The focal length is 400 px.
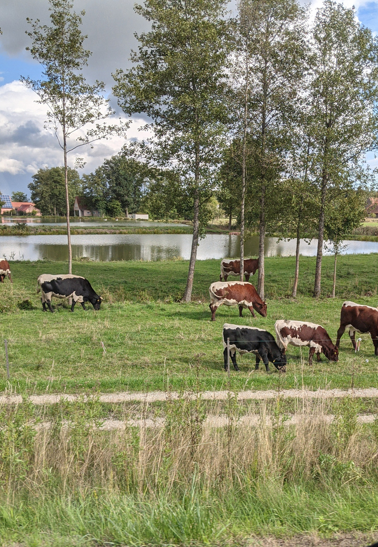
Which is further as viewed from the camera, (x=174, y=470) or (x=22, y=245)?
(x=22, y=245)

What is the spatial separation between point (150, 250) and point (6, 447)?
39.7m

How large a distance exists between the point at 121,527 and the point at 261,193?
19.8 m

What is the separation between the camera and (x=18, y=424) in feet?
18.5

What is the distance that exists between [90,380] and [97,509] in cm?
522

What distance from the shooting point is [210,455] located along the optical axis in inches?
217

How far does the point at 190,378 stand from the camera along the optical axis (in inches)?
392

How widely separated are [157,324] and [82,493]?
11211 millimetres

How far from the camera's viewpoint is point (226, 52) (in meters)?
19.6

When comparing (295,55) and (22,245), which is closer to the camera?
(295,55)

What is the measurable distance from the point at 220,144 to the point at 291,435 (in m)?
16.2

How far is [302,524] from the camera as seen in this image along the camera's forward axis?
4.29m

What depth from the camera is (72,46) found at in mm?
20246

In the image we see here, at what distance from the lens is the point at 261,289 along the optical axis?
22.7 metres

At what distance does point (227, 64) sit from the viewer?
1982 centimetres

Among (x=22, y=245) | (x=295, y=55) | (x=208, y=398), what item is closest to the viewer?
(x=208, y=398)

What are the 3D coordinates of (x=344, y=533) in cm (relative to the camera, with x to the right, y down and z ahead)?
(160, 268, 415)

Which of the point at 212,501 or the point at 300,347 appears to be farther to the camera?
the point at 300,347

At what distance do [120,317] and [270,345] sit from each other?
7860mm

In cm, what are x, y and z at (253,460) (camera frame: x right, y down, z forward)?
(88, 255, 549)

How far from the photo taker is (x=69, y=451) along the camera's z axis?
18.5 feet

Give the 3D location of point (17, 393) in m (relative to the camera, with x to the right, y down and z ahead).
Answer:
(-3.68, 2.57, 8.60)

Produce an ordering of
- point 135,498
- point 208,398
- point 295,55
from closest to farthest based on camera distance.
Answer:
point 135,498, point 208,398, point 295,55
